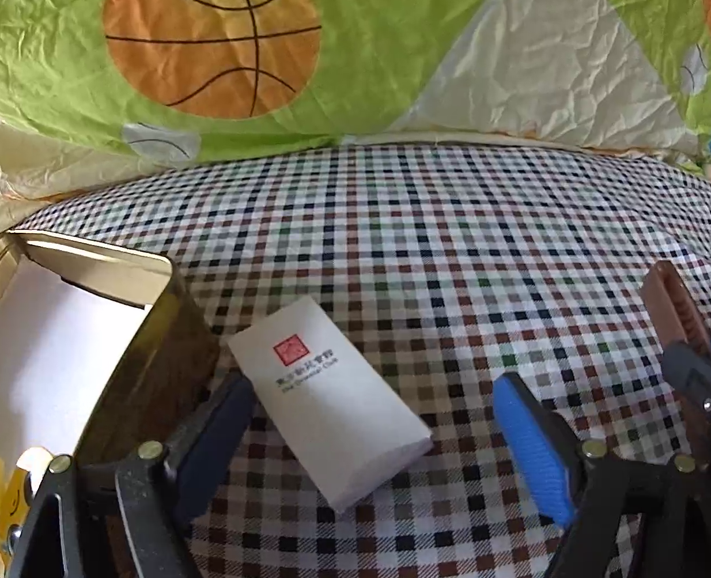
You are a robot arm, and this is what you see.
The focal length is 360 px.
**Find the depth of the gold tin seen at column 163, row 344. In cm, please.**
About 11.2 cm

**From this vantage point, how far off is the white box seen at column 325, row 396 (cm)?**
About 11.4 cm

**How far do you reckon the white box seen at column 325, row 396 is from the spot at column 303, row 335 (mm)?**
About 27 mm

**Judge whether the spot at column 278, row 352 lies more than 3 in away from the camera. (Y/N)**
Y

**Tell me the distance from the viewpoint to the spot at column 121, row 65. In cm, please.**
About 17.2 cm

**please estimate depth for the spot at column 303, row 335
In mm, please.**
About 132 mm

